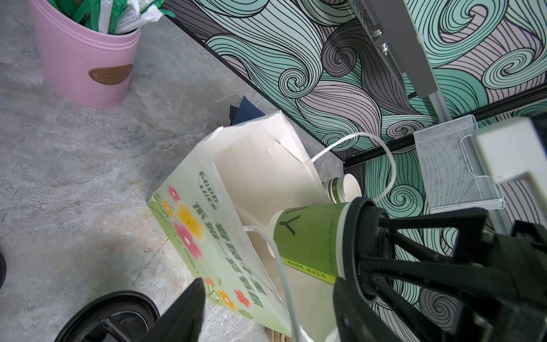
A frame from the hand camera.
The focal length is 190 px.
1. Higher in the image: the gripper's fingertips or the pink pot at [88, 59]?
In the image, the pink pot at [88, 59] appears higher than the gripper's fingertips.
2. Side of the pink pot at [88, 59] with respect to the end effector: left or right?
Left, I think.
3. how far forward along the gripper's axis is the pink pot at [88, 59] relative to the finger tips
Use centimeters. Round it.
I'd say 22 centimeters.
